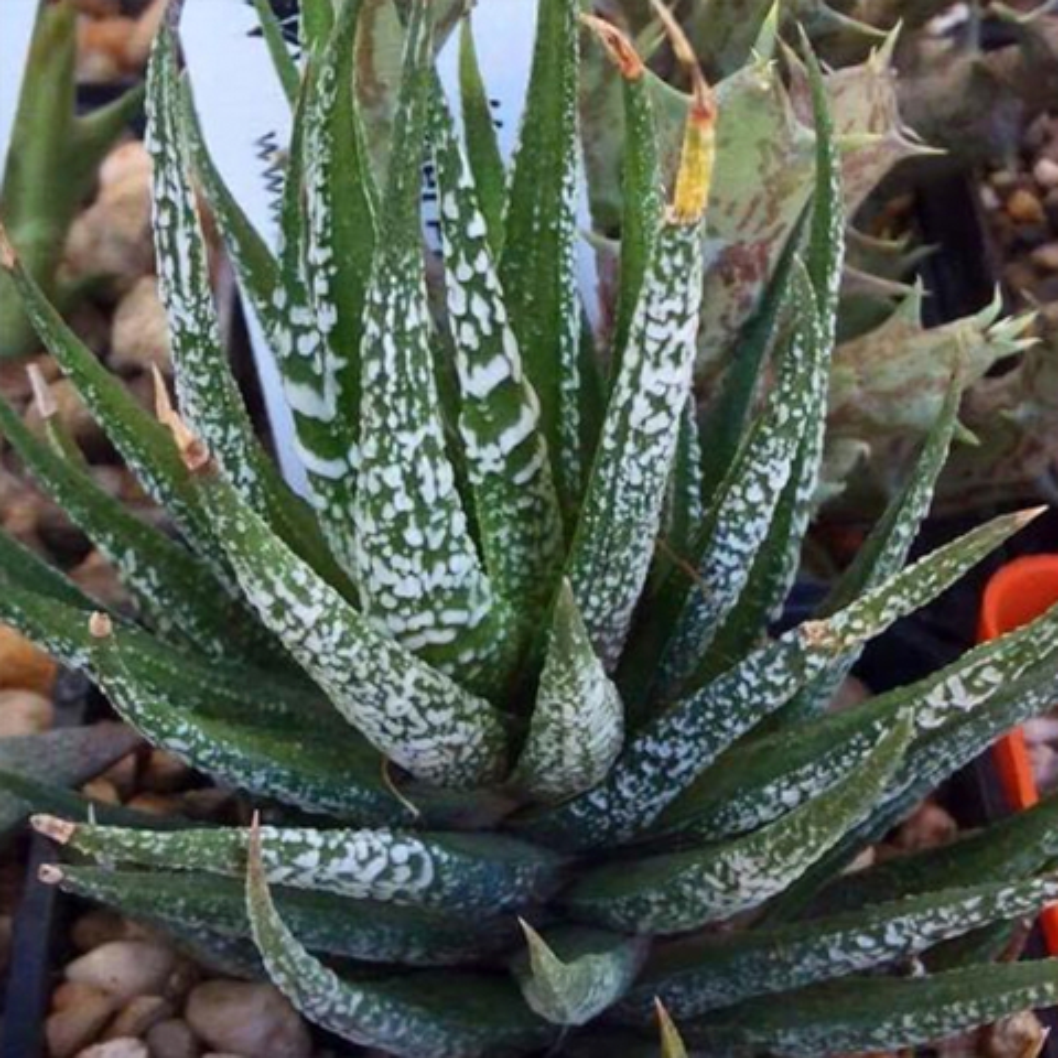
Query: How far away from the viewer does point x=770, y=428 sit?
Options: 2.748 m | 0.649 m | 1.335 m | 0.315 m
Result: 0.315 m
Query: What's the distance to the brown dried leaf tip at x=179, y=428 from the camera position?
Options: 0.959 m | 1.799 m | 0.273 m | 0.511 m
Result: 0.273 m
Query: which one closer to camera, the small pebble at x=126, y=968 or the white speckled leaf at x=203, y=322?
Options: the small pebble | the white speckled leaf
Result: the white speckled leaf
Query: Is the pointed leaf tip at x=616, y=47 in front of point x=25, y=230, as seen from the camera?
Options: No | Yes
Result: Yes
